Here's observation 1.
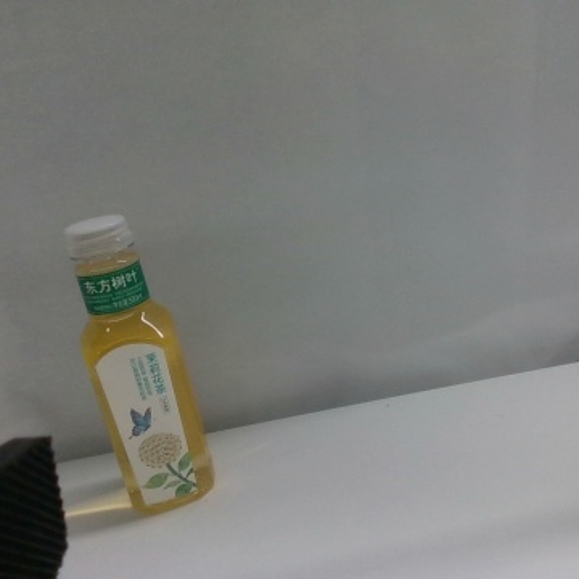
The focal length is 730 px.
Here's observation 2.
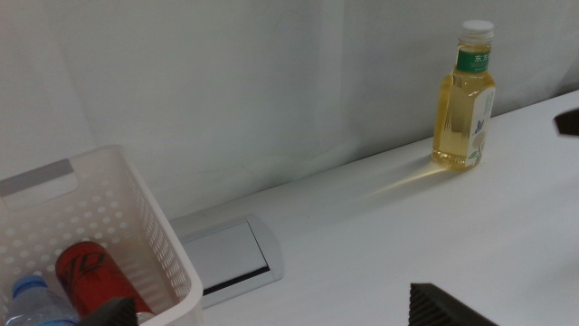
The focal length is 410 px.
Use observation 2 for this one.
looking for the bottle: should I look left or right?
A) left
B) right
B
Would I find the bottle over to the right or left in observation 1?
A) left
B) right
A
